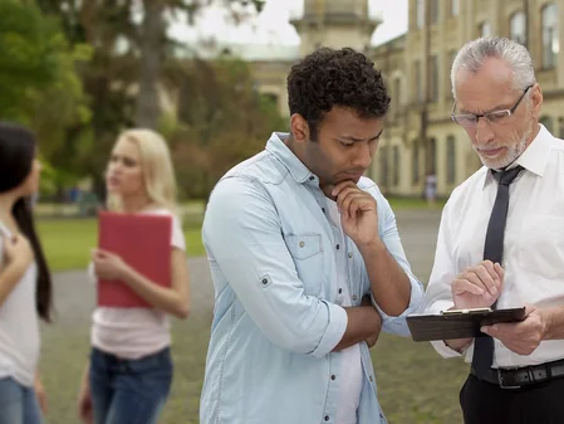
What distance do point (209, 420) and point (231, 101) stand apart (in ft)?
64.9

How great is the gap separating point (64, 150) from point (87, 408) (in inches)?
1470

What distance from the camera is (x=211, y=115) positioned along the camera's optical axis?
75.3 ft

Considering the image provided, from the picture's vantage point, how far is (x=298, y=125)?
8.16ft

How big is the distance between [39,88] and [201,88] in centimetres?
353

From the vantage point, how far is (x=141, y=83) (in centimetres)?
2295

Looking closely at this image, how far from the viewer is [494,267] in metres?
2.55

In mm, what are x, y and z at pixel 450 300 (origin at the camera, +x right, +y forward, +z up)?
(461, 2812, -241)

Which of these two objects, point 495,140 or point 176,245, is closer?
point 495,140

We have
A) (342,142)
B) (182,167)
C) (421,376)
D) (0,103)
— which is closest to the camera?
(342,142)

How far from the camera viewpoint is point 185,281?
4188 mm

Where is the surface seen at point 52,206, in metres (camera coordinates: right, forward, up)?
(-12.70, 57.13, 0.28)

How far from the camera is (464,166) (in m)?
10.3

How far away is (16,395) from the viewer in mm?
3488

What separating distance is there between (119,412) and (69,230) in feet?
93.7

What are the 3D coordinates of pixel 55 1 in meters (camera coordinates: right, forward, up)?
(-4.95, 22.66, 4.60)

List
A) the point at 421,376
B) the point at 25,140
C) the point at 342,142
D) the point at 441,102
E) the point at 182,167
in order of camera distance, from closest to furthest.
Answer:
the point at 342,142, the point at 25,140, the point at 421,376, the point at 441,102, the point at 182,167

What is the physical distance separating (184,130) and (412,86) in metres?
17.2

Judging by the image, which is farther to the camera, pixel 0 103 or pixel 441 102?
pixel 0 103

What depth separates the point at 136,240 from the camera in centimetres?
411

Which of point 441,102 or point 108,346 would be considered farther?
point 441,102

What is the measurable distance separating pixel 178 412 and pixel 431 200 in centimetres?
337

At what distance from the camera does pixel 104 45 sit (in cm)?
2523
